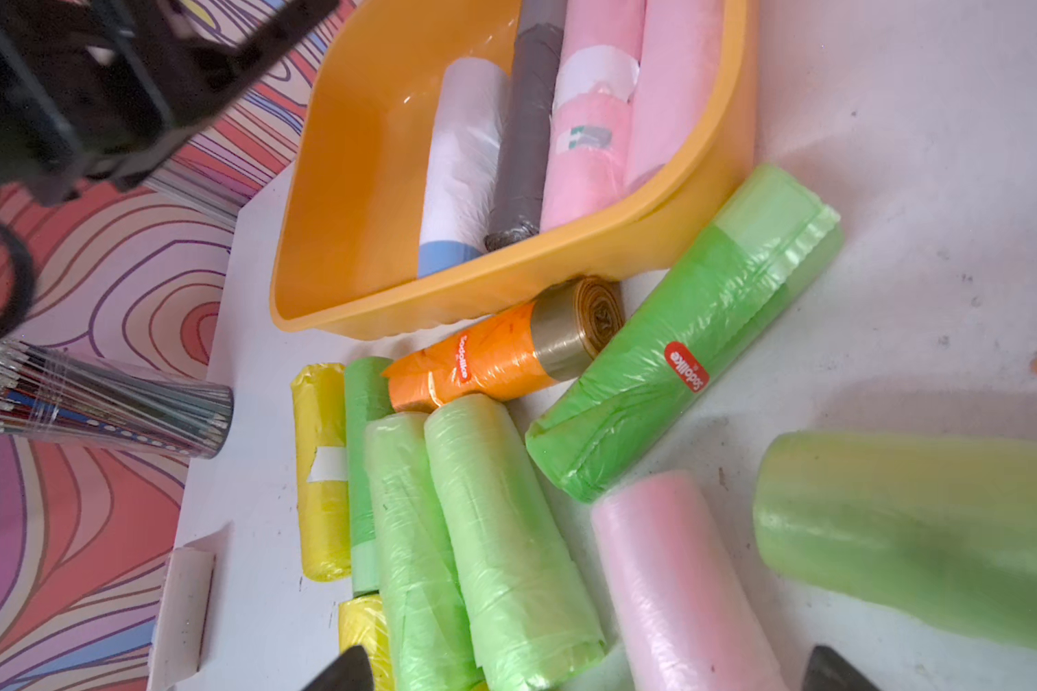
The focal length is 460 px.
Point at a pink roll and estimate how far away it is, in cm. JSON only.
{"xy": [691, 627], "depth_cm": 15.8}
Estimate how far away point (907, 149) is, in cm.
18.5
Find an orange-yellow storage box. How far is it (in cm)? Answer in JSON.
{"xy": [348, 177], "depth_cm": 40.2}
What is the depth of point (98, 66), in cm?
14.1
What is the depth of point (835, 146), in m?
0.201
